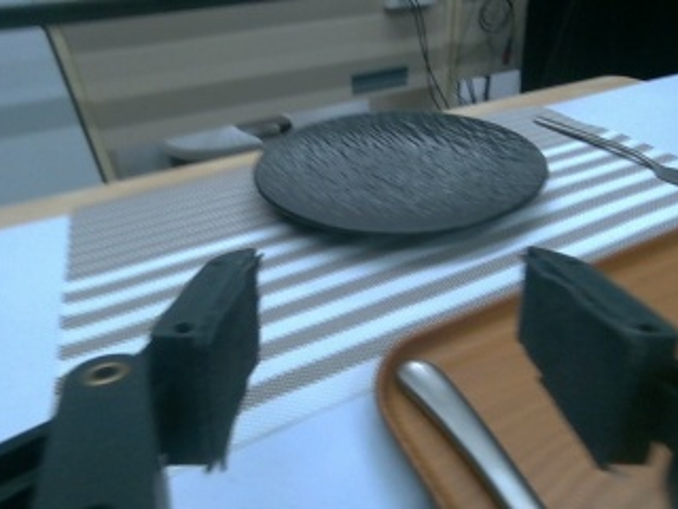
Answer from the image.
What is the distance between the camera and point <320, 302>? 24.0 centimeters.
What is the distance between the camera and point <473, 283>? 24.6 centimeters.
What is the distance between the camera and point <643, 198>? 31.0 centimeters.
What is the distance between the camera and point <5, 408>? 19.4 centimeters.
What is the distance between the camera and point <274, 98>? 139.5 centimeters.
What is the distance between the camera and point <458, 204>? 29.4 centimeters.
